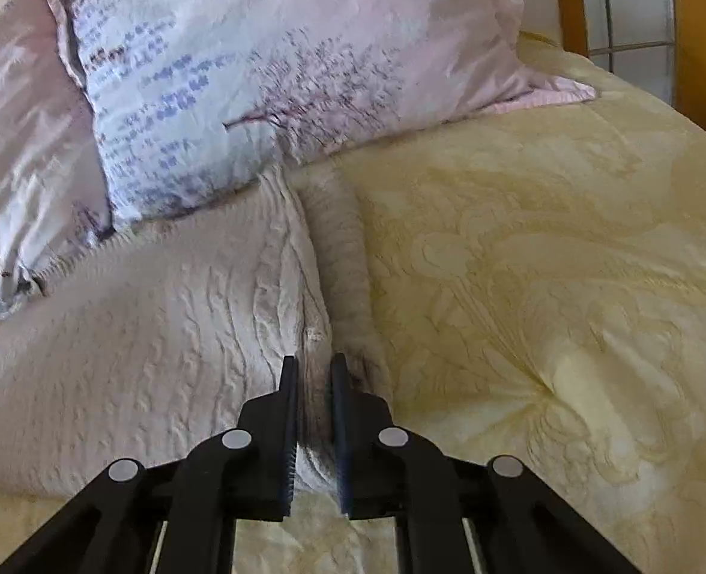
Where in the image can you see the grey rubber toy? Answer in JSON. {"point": null}
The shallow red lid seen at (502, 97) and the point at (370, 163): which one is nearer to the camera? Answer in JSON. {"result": null}
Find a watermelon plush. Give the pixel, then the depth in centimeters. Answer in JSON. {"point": null, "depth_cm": null}
